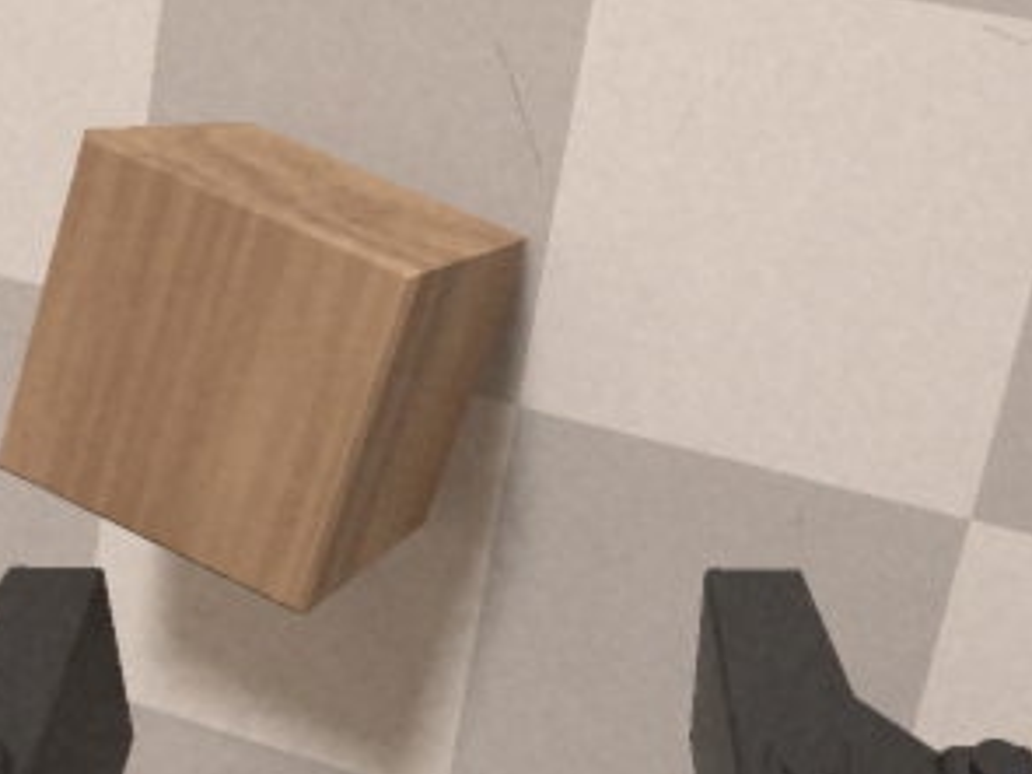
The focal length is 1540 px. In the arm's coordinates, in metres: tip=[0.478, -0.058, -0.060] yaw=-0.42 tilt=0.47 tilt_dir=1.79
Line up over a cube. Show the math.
Cube: pixel (253, 351)
Where the gripper would land: (502, 565)
Offset right in the image ≈ -0.014 m
Offset up in the image ≈ 0.031 m
Image right, in the arm's axes = (cos(yaw), sin(yaw)) = (cos(-0.42), sin(-0.42)) = (0.913, -0.408)
Image up, in the arm's axes = (-sin(yaw), cos(yaw)) = (0.408, 0.913)
Move = offset right × image right + offset up × image up = -0.014 × (0.913, -0.408) + 0.031 × (0.408, 0.913) = (0.000, 0.034) m
Target = tip + move = (0.478, -0.058) + (0.000, 0.034) = (0.478, -0.024) m
Length of the move = √(0.000² + 0.034²) = 0.034 m
Lined up before moving (within 0.02 m)? 0.034 ≥ 0.02, so no
